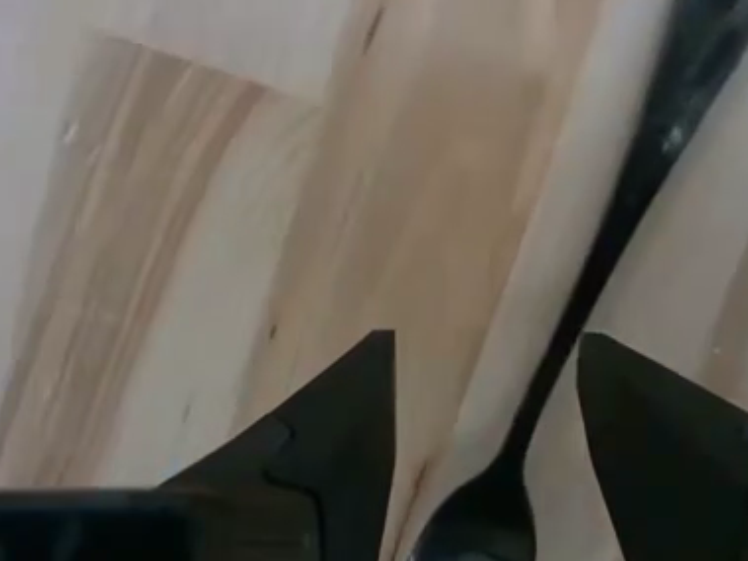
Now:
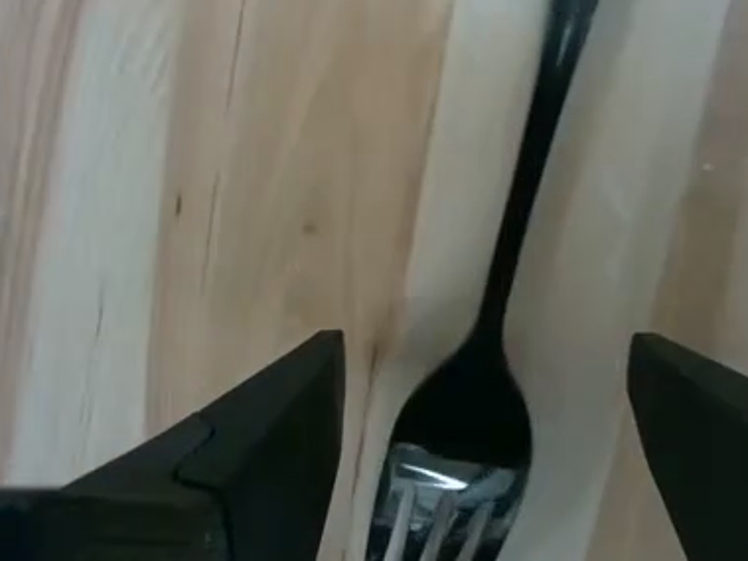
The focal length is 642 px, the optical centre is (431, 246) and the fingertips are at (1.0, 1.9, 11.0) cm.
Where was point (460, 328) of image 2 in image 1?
[490, 454]
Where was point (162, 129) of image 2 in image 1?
[272, 268]
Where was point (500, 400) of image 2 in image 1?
[514, 513]
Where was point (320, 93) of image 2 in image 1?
[414, 254]
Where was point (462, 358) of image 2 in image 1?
[489, 479]
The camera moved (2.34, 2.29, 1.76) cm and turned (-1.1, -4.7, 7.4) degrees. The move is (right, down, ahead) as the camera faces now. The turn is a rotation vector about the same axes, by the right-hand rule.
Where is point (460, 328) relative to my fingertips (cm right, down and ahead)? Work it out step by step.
Same point in image 1: (490, 454)
Lens distortion: small
With the camera's turn undone = (490, 454) rotated by (1.1, 4.7, -7.4) degrees = (569, 430)
Disparity in x = 569 − 460 = 109 px
Pixels from centre = 569 − 431 = 138 px
Depth = (focal length × move right − pixels from centre × move ahead) / disparity = (642 × 2.34 − 138 × 1.76) / 109 = (1502.28 − 242.88) / 109 = 1259.4 / 109 = 11.6 cm
Right of the camera = (x − centre x) × depth / focal length = (460 − 431) × 11.6 / 642 = 0.5 cm
Down from the camera = (y − centre y) × depth / focal length = (328 − 246) × 11.6 / 642 = 1.5 cm
From the fingertips = (right, down, depth) − fingertips = (0.5, 1.5, 11.6) − (1.0, 1.9, 11.0) = (-0.5, -0.4, 0.6) cm
Would the fingertips close on that exact spot? maybe
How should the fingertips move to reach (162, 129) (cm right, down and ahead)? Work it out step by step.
Same point in image 1: (272, 268)
Lens distortion: small
With the camera's turn undone = (272, 268) rotated by (1.1, 4.7, -7.4) degrees = (330, 272)
Disparity in x = 330 − 162 = 168 px
Pixels from centre = 330 − 431 = -101 px
Depth = (focal length × move right − pixels from centre × move ahead) / disparity = (642 × 2.34 − (-101) × 1.76) / 168 = (1502.28 − (-177.76)) / 168 = 1680.04 / 168 = 10.0 cm
Right of the camera = (x − centre x) × depth / focal length = (162 − 431) × 10.0 / 642 = -4.2 cm
Down from the camera = (y − centre y) × depth / focal length = (129 − 246) × 10.0 / 642 = -1.8 cm
From the fingertips = (right, down, depth) − fingertips = (-4.2, -1.8, 10.0) − (1.0, 1.9, 11.0) = (-5.2, -3.7, -1.0) cm
Would the fingertips close on that exact spot? no
